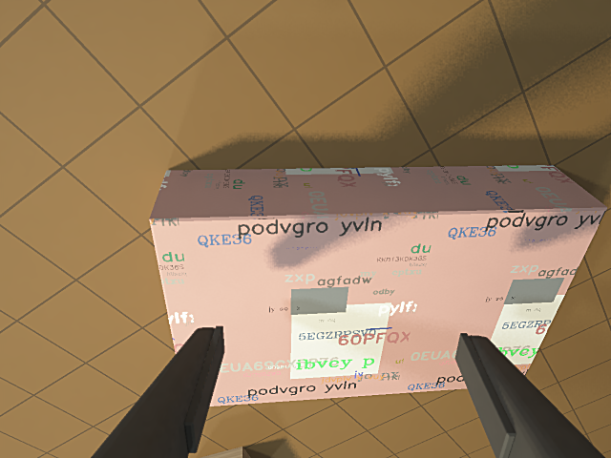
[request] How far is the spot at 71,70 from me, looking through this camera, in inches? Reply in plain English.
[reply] From the viewpoint of this photo, the spot at 71,70 is 5.8 in away.
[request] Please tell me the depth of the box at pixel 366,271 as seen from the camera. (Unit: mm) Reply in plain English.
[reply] The range from the camera to the box at pixel 366,271 is 161 mm.
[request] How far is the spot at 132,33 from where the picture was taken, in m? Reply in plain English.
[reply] The spot at 132,33 has a depth from the camera of 0.142 m.
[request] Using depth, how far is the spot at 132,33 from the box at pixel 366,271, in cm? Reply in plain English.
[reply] The direct distance between the spot at 132,33 and the box at pixel 366,271 works out to 11.3 cm.
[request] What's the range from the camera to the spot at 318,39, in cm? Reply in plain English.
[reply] The spot at 318,39 lies at roughly 14.9 cm from the camera.
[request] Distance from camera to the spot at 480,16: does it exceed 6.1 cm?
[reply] Yes.
